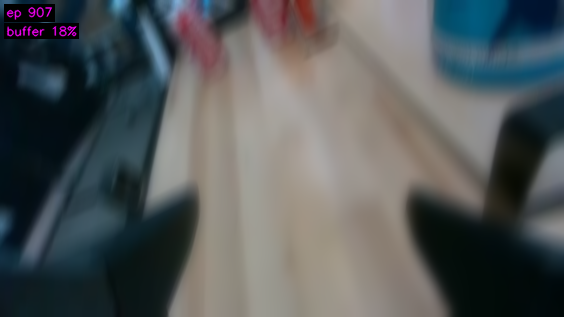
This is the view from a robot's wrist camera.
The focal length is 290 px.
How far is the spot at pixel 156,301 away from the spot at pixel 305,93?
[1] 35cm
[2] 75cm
1
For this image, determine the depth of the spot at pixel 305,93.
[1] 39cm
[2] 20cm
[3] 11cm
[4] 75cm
1
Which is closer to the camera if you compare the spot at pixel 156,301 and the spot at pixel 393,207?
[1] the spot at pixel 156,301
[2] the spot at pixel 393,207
1
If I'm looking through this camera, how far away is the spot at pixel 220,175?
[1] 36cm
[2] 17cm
1
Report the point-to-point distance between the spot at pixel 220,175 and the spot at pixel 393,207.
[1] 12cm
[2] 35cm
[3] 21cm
3
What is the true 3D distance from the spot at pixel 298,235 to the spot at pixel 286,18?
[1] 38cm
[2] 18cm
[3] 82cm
1
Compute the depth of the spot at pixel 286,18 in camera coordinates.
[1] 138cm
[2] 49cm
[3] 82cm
2
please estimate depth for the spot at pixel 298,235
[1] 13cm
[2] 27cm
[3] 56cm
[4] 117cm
2
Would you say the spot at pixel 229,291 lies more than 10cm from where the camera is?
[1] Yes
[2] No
1
